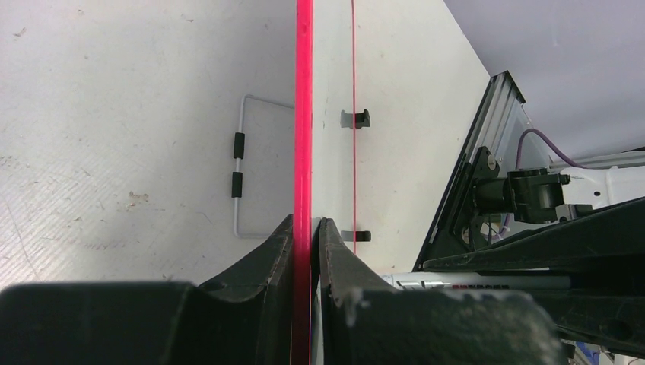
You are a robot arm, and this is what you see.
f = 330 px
Is point (x=446, y=70) in excess of 1000 millimetres from the lens? Answer yes or no. Answer: No.
Distance between point (x=446, y=70) and point (x=310, y=254) please
I need it in mm. Number only. Answer: 567
Less than 10 millimetres between the lens and point (x=478, y=317)? Answer yes or no. Answer: No.
farther from camera: point (x=571, y=18) or point (x=310, y=254)? Answer: point (x=571, y=18)
What is the distance between point (x=180, y=249) and point (x=478, y=317), measured point to point (mm)? Number only. Answer: 315
camera distance: point (x=522, y=205) less than point (x=211, y=56)? Answer yes or no. Answer: No.
is point (x=180, y=249) further away than 100 millimetres from cam
Answer yes or no. Answer: Yes.
